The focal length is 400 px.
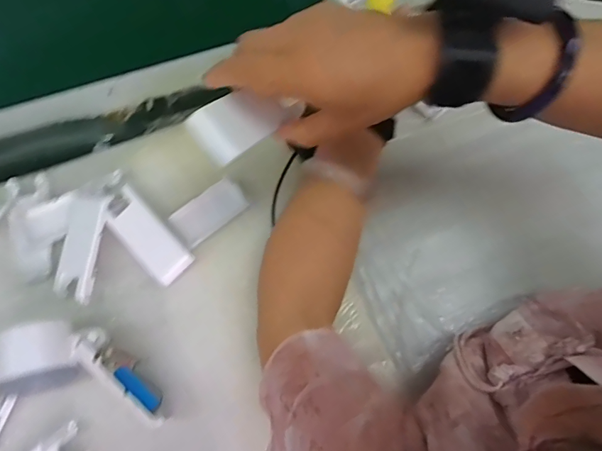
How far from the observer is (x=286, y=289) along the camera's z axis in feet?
1.034

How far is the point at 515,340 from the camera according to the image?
1.010ft

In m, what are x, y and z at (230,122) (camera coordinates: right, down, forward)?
(-0.046, -0.067, 0.262)

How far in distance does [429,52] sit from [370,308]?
22.7 centimetres

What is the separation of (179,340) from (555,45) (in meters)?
0.353

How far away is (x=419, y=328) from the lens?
0.372m

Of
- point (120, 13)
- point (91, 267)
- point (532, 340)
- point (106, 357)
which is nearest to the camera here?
point (532, 340)

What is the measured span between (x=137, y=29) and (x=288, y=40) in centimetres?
66.2

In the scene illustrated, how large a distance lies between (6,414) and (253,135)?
32.8 centimetres

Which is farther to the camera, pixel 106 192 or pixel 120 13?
pixel 120 13

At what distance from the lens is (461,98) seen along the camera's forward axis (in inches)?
9.99

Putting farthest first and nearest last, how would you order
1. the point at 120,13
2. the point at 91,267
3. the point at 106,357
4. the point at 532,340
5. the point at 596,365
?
the point at 120,13 → the point at 91,267 → the point at 106,357 → the point at 532,340 → the point at 596,365

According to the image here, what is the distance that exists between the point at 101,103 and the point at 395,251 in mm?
355

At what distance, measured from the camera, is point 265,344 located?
30.9 cm

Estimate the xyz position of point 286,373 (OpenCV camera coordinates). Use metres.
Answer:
(-0.010, 0.100, 0.272)

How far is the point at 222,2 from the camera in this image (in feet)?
2.618

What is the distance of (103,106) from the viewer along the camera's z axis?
44.5 centimetres

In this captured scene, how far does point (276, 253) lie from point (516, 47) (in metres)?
0.210

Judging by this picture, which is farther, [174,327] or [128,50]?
[128,50]

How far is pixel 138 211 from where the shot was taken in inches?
15.06

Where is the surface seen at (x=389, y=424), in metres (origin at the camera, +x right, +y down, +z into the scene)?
(0.051, 0.115, 0.235)

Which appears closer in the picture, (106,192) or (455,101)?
(455,101)

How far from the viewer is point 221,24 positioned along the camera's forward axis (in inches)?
32.04
